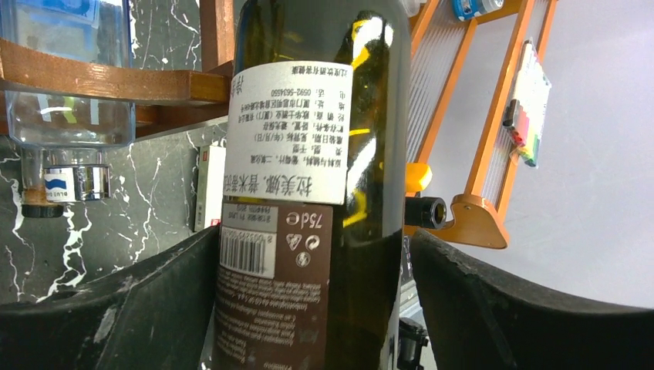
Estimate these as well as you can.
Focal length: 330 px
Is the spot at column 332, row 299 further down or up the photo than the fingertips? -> down
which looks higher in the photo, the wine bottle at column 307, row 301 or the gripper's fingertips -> the gripper's fingertips
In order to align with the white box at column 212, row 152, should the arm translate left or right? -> left
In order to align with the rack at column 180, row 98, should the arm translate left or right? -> left
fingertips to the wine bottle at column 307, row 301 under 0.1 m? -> yes
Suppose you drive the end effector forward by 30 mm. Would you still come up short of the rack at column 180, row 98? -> yes
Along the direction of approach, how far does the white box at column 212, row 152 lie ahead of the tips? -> 21.9 cm
